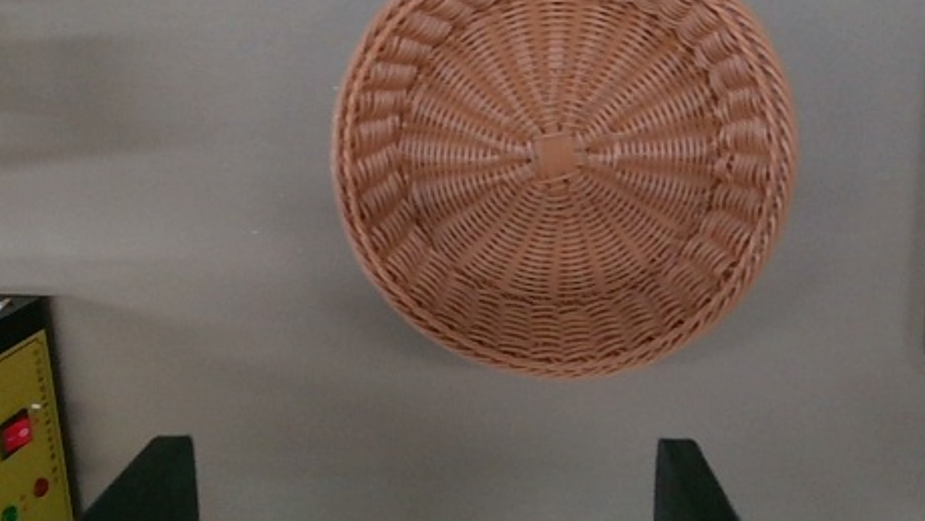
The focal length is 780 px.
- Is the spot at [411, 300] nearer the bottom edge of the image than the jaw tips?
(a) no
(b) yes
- a
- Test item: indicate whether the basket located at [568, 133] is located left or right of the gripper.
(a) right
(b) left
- a
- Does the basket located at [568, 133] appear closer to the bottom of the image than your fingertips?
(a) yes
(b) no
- b
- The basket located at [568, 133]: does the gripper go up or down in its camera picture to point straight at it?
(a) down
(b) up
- b
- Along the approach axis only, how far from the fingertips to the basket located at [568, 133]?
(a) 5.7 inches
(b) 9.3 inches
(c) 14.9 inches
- c
